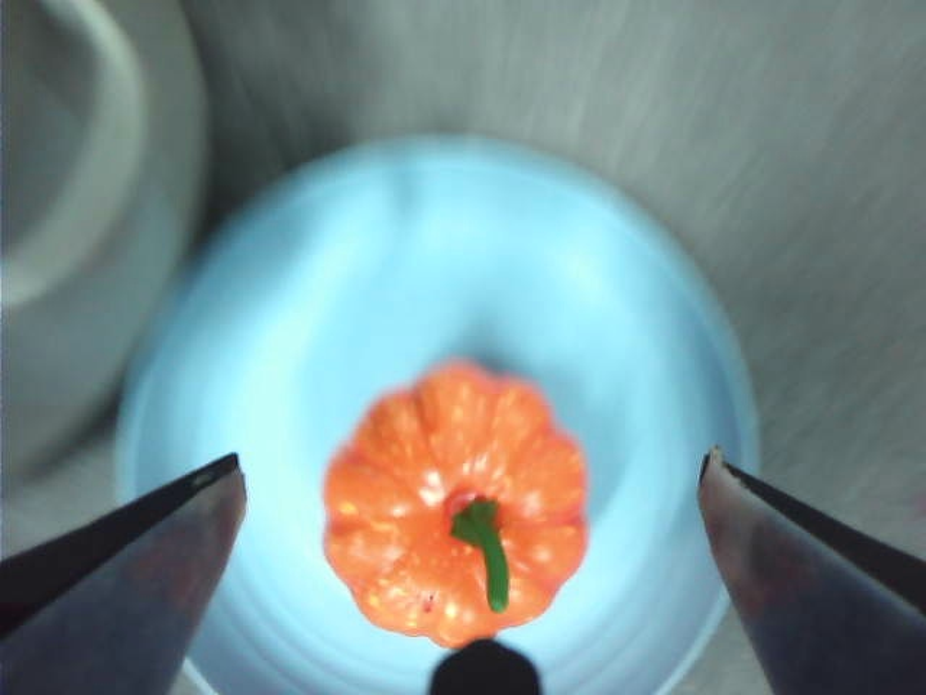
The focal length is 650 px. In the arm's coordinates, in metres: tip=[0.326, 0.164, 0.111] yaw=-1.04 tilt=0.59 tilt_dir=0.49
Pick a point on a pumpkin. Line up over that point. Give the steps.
Pumpkin: pixel (456, 498)
Spot straight below the gripper: (468, 475)
Error right in the image ≈ -0.003 m
Error up in the image ≈ -0.007 m
Image right, in the arm's axes = (cos(yaw), sin(yaw)) = (cos(-1.04), sin(-1.04)) = (0.506, -0.862)
Image up, in the arm's axes = (-sin(yaw), cos(yaw)) = (0.862, 0.506)
Move = error right × image right + error up × image up = -0.003 × (0.506, -0.862) + (-0.007) × (0.862, 0.506) = (-0.008, -0.001) m
Goal = tip + move = (0.326, 0.164) + (-0.008, -0.001) = (0.318, 0.163) m
Length of the move = √((-0.008)² + (-0.001)²) = 0.008 m
Lined up before moving (within 0.02 m)? 0.008 < 0.02, so yes
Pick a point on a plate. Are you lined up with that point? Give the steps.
Plate: pixel (434, 262)
Spot straight below the gripper: (468, 475)
Error right in the image ≈ -0.011 m
Error up in the image ≈ 0.077 m
Image right, in the arm's axes = (cos(yaw), sin(yaw)) = (cos(-1.04), sin(-1.04)) = (0.506, -0.862)
Image up, in the arm's axes = (-sin(yaw), cos(yaw)) = (0.862, 0.506)
Move = error right × image right + error up × image up = -0.011 × (0.506, -0.862) + 0.077 × (0.862, 0.506) = (0.061, 0.048) m
Goal = tip + move = (0.326, 0.164) + (0.061, 0.048) = (0.387, 0.212) m
Length of the move = √(0.061² + 0.048²) = 0.078 m
Lined up (within 0.02 m)? 0.078 ≥ 0.02, so no
